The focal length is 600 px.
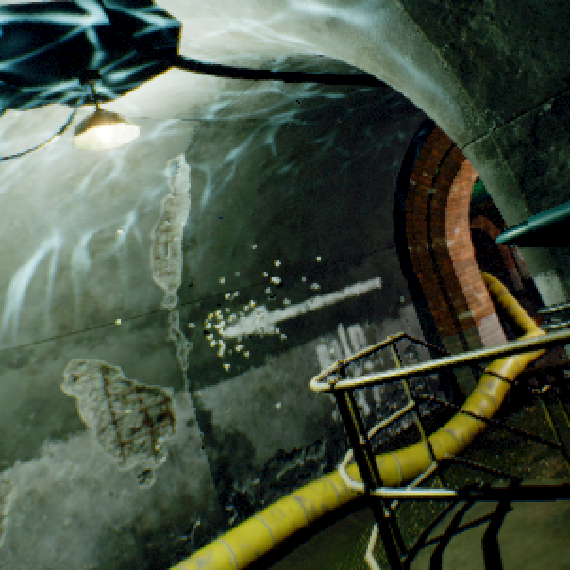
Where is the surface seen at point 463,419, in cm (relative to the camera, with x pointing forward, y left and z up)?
(840, -244, -177)

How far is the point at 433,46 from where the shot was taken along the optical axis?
328cm

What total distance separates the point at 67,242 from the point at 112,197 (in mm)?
597

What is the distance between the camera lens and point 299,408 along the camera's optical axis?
807cm

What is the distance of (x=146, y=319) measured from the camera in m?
7.00

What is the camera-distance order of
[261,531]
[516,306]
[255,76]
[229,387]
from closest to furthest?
[255,76] → [261,531] → [229,387] → [516,306]

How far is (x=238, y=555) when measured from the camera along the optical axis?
6609 millimetres

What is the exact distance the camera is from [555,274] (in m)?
3.41

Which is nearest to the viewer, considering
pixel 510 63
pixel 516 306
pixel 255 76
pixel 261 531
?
pixel 510 63

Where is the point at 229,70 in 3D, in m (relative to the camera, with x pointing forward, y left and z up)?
(5.13, 0.49, 1.88)

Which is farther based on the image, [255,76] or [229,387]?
[229,387]

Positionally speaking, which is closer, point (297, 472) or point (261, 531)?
point (261, 531)

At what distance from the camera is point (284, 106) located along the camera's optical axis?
6174 mm

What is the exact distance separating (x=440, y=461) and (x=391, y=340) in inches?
37.7

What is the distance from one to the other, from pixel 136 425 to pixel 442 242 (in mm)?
5415

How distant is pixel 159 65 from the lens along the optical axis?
14.8ft

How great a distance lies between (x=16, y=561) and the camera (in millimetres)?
5697

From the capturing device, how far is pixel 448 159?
30.3 feet

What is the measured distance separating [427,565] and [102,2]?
394 cm

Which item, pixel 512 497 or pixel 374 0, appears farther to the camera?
pixel 374 0

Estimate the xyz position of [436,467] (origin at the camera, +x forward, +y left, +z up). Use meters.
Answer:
(4.68, -1.15, -1.31)

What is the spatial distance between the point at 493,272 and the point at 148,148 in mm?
28329

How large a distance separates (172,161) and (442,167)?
187 inches
